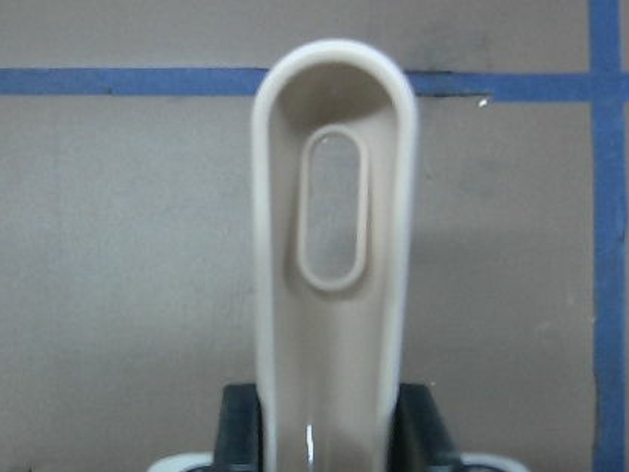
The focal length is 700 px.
From the camera, how far is point x=423, y=442? Answer in millimetres. Leave out the unit. 126
Q: distance between point x=412, y=378 and point x=415, y=66? Answer in millimetres. Leave out the unit. 105
Between point x=312, y=90 and point x=251, y=43, which is nearer the lens? point x=312, y=90
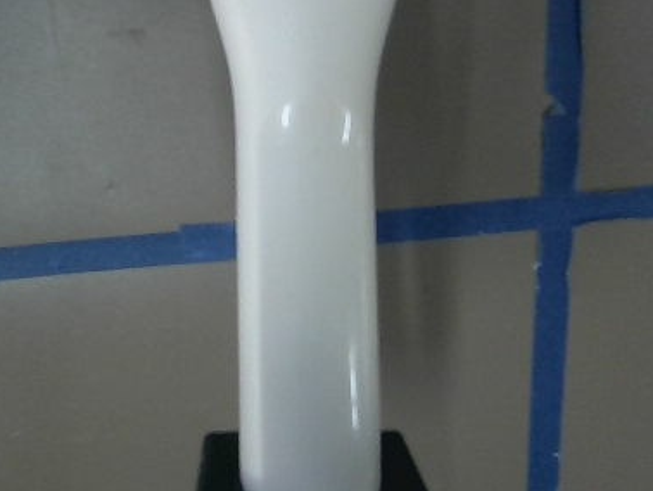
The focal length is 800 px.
From the camera, how far is point x=546, y=37? Answer in millimetres. Leave out the unit. 205
Q: distance between point x=444, y=149 and point x=560, y=75? Answer in millimetres. Leave out the unit. 35
Between point x=132, y=274 and point x=301, y=474, which is nearer the lens? point x=301, y=474
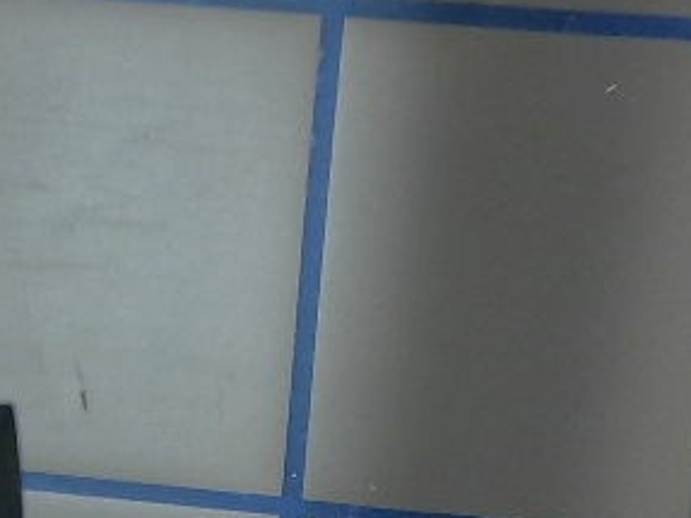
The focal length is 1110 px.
From the camera, how far is point x=461, y=203? Answer in millimetres. Leave out the unit. 489
Q: distance between point x=37, y=193 and point x=420, y=422? Answer in millimetres. Leave out the unit. 199
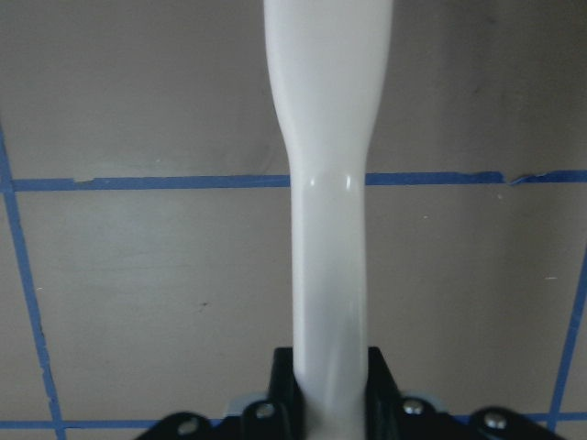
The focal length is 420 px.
From the camera, how far is point x=239, y=368? Answer in millimetres. Leave out the unit. 394
Q: distance between point x=495, y=351 and point x=399, y=313? Answer in millimetres. Leave out the unit. 100
